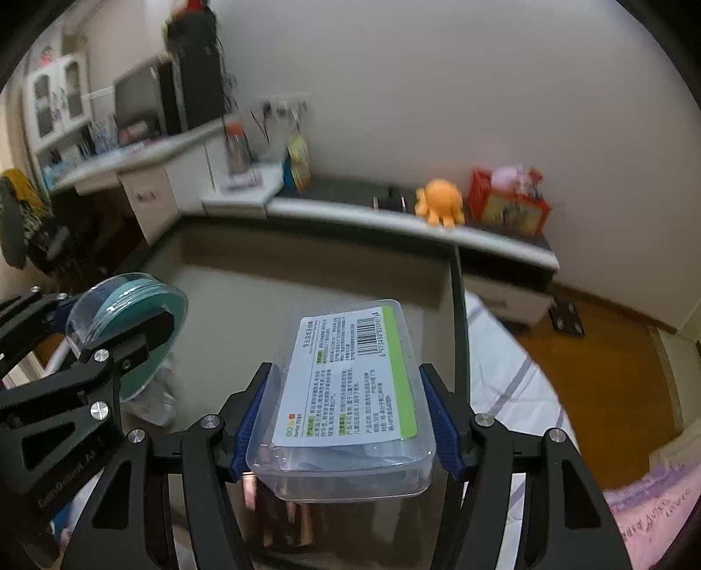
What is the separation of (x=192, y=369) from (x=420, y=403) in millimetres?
167

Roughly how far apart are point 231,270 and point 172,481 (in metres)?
0.192

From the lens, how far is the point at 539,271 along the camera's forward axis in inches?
33.42

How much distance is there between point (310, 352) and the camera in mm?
107

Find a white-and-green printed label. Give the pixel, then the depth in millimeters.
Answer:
(346, 386), 88 millimeters

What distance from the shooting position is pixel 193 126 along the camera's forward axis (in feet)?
2.588

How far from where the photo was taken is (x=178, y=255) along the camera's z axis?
9.53 inches

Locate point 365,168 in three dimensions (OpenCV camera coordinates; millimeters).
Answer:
(92, -587, 1099)

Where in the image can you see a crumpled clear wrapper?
[154,400]

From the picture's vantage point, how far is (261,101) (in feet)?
3.043

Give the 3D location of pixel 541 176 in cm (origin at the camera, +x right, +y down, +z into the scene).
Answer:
(85.3, -53.8, 84.7)

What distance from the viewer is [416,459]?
0.064 metres

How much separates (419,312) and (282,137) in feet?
3.798

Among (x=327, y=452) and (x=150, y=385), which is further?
(x=150, y=385)

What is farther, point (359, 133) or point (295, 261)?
point (359, 133)

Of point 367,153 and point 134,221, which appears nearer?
point 367,153

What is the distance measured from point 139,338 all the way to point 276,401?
0.059 metres

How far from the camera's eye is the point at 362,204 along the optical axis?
95.8 centimetres

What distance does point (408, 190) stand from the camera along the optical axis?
1039 millimetres
